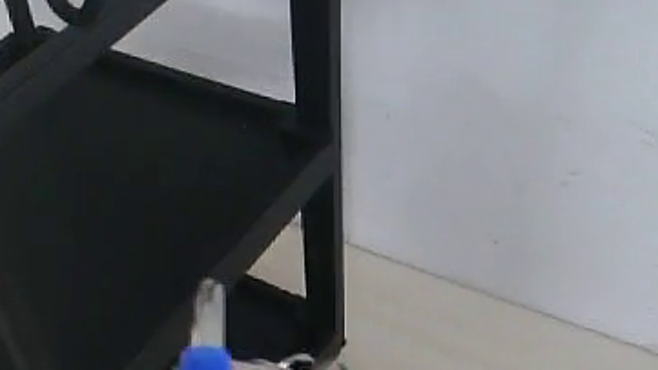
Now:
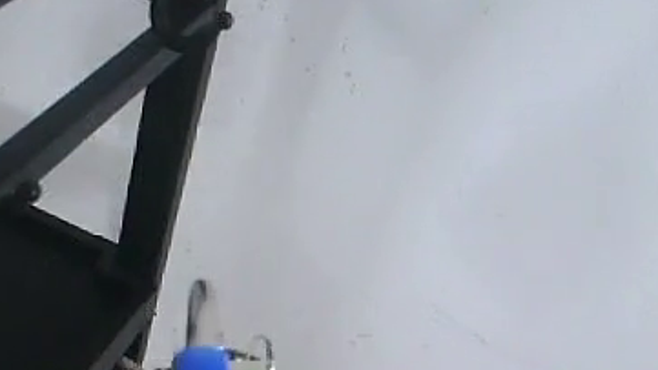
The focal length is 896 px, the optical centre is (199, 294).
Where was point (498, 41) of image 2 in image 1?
out of view
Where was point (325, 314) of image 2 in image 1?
[529, 157]
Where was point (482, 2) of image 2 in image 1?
out of view
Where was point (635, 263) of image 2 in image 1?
out of view
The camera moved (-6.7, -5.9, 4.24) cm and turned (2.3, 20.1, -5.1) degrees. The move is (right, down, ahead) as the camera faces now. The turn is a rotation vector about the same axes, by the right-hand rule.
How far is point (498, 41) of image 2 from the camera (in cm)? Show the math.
Same point in image 1: out of view, so can't triangulate
Estimated depth ~ 37.9 cm
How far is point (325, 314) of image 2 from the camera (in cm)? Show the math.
Same point in image 1: (529, 157)
Lens distortion: small
Without the rotation = (529, 157) rotated by (-2.3, -20.1, 5.1) degrees = (209, 216)
Disparity in x = 209 - 325 = -116 px
Pixels from centre = 209 - 199 = 10 px
Depth = (focal length * move right - pixels from centre * move ahead) / disparity = (896 * (-6.7) - 10 * 4.24) / (-116) = (-6003.2 - 42.4) / (-116) = -6045.6 / (-116) = 52.1 cm
